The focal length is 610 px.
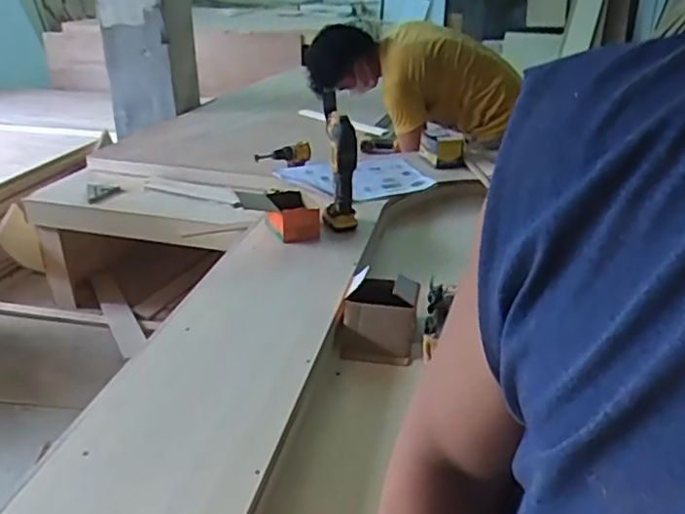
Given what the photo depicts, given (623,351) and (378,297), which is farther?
(378,297)

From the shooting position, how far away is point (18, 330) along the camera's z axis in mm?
2415

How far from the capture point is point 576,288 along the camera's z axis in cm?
24.3

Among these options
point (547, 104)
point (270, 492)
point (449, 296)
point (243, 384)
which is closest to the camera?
point (547, 104)

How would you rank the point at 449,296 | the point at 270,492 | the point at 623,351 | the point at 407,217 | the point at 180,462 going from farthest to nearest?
the point at 407,217, the point at 449,296, the point at 180,462, the point at 270,492, the point at 623,351

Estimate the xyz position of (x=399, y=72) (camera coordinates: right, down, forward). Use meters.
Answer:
(0.193, -0.624, 2.062)

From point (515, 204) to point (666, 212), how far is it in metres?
0.068

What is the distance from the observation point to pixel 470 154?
6.252 ft

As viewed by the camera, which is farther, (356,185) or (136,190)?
(136,190)

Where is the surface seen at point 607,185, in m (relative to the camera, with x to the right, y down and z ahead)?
(0.101, -0.027, 0.233)

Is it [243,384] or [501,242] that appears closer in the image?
[501,242]

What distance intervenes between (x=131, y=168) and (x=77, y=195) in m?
0.247

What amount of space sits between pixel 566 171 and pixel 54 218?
7.993ft

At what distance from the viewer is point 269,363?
1049 millimetres

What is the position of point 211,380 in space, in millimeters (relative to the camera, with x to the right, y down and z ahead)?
(-212, 199, 985)

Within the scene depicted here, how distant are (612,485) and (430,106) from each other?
2.032 meters

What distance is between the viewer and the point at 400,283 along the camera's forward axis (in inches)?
44.40

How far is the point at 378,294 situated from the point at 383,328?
0.061 meters

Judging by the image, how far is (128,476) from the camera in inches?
31.18

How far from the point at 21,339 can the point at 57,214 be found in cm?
50.5

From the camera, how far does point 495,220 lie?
0.922 ft

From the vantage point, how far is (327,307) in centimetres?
119.6

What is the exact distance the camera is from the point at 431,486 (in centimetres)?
42.2
